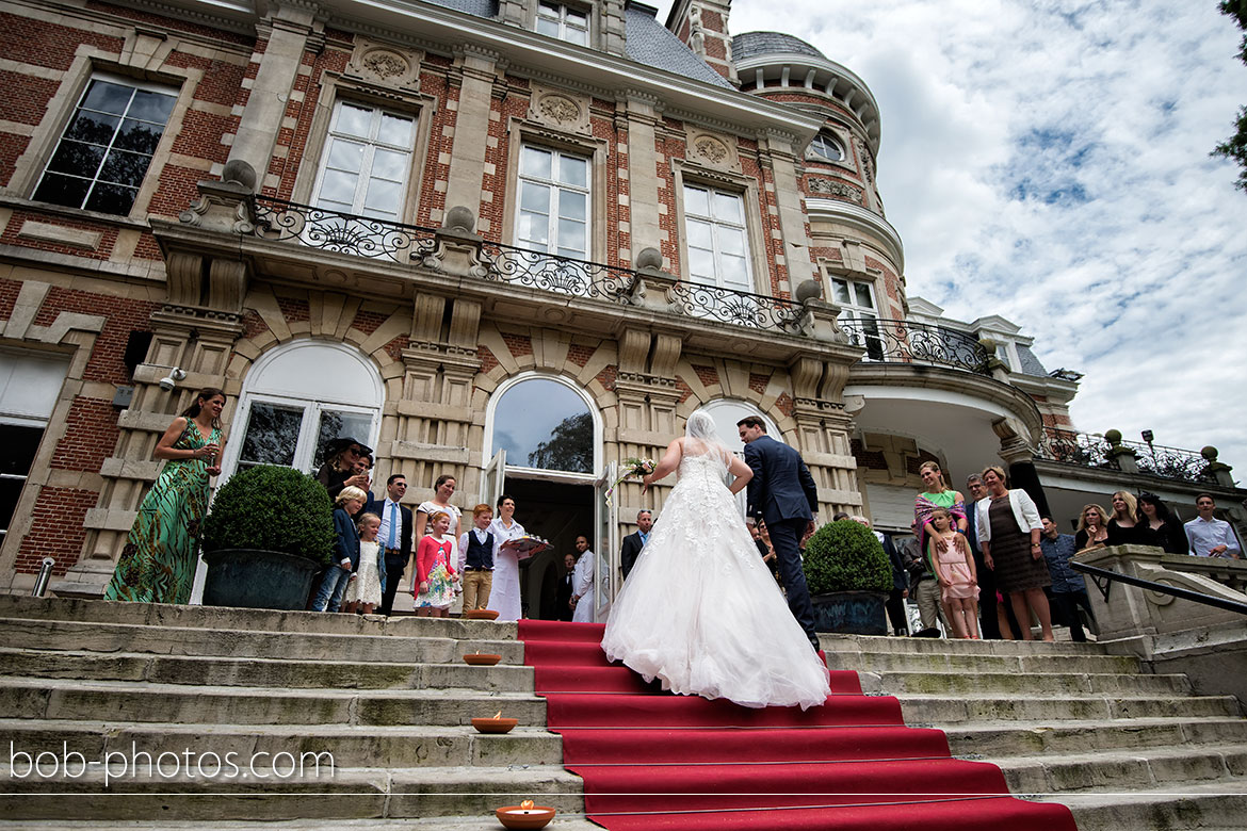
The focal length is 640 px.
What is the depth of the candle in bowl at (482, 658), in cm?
381.6
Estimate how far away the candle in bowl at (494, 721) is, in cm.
301.4
